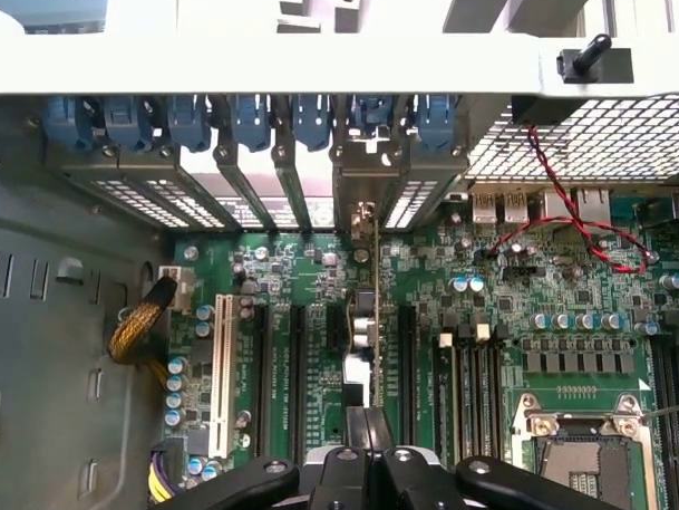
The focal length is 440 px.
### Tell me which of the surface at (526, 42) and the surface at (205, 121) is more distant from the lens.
the surface at (205, 121)

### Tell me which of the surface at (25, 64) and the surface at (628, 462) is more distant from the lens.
the surface at (628, 462)

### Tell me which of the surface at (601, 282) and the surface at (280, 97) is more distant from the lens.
the surface at (601, 282)

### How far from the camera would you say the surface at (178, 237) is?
25.8 centimeters

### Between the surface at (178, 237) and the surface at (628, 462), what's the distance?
28.2 centimeters

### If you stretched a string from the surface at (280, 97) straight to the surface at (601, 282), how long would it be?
21.7 centimeters

